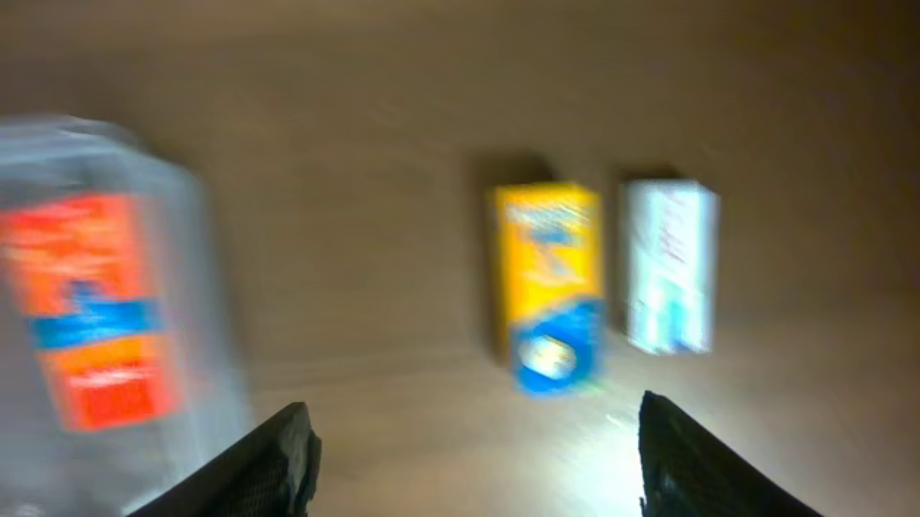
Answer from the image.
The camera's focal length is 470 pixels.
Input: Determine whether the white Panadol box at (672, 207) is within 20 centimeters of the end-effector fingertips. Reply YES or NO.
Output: NO.
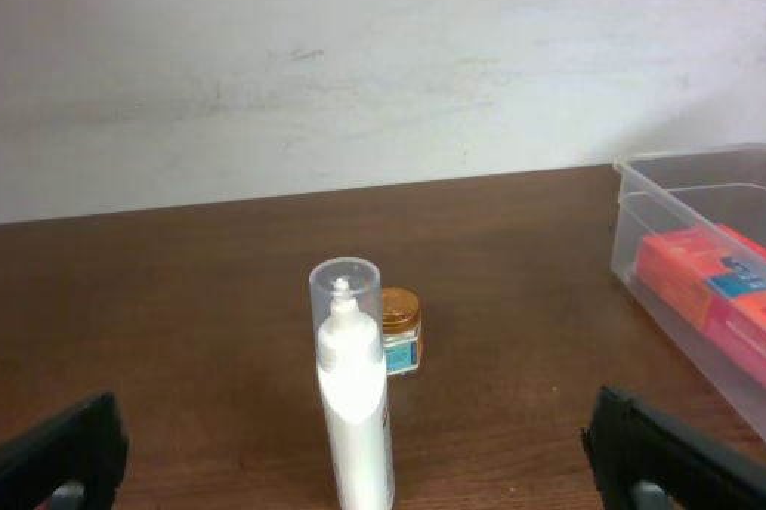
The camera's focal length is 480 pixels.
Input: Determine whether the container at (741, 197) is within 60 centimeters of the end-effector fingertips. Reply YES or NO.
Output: YES.
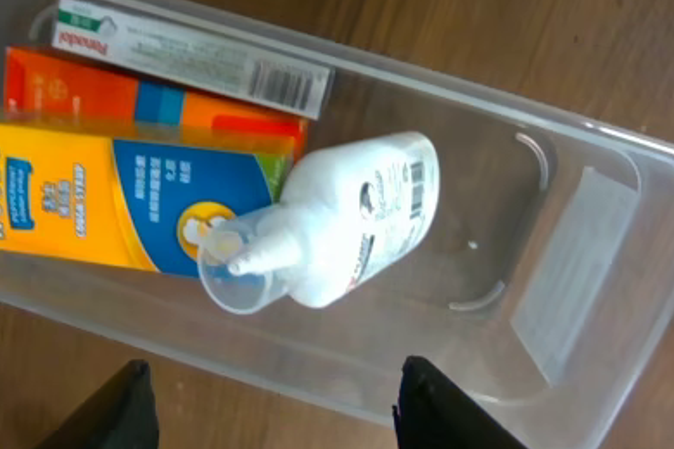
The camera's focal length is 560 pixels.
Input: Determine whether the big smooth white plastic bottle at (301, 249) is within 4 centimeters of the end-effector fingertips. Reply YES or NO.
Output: NO.
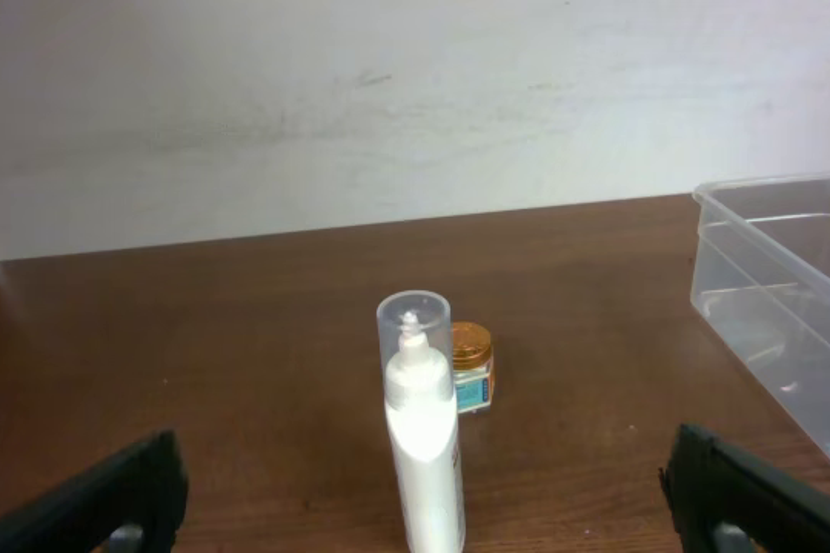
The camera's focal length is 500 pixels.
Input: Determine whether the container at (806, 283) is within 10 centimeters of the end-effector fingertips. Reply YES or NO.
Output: NO.
